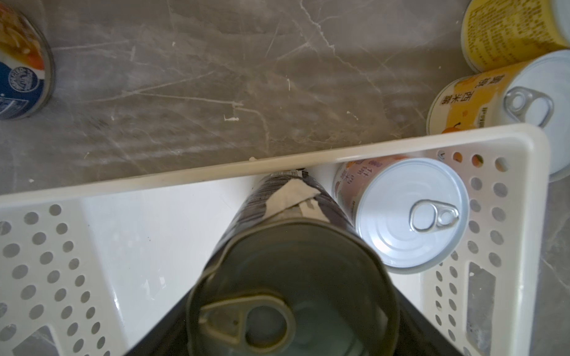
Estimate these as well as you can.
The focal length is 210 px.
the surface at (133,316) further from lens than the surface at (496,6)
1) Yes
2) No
1)
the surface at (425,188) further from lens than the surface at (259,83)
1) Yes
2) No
2)
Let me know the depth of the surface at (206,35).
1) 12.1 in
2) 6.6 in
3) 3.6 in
2)
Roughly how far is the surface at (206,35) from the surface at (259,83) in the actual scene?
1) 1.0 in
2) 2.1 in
2)
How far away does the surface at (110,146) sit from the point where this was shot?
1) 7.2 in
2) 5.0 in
1)
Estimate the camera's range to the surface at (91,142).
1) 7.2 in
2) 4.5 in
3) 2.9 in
1)
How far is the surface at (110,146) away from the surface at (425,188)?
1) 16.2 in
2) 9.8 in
2)
